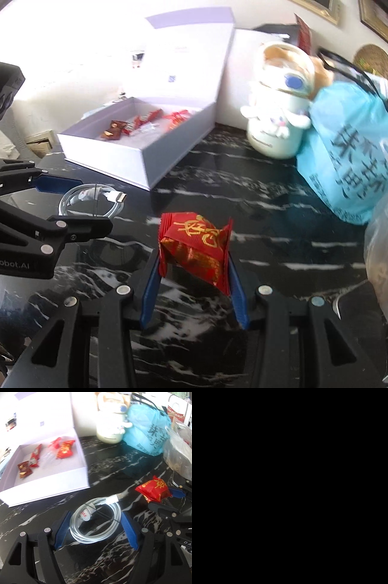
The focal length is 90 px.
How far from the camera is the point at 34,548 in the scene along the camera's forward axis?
0.116 m

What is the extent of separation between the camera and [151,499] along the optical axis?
0.122m

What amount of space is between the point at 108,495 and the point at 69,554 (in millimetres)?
138

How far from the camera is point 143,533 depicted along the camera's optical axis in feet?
0.224

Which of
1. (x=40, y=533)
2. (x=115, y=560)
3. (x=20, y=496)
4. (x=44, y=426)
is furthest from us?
(x=44, y=426)

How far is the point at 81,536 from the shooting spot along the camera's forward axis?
3.82 inches

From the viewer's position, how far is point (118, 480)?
8.18 inches

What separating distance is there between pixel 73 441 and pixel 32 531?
10.16 inches

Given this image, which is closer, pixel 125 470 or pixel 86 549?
pixel 86 549

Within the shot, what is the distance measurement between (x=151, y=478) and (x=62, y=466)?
0.793ft

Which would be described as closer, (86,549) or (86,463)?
(86,549)

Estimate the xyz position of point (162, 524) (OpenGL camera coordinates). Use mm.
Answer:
(144, -80, -147)

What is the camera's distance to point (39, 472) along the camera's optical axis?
0.216 meters

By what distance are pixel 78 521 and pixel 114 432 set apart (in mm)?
255

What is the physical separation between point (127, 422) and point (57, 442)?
0.232 meters

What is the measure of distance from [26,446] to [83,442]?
0.227 metres

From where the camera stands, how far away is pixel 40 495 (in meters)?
0.165

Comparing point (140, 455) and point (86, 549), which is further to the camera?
point (140, 455)

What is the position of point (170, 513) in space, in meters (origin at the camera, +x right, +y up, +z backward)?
(0.104, -0.036, -0.092)

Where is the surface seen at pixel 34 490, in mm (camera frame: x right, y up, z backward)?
(-120, -6, -148)

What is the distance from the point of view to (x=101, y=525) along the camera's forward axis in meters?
0.152

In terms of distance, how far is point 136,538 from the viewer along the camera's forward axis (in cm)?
6.6

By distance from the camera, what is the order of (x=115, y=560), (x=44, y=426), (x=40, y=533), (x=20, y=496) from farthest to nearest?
(x=44, y=426), (x=20, y=496), (x=115, y=560), (x=40, y=533)
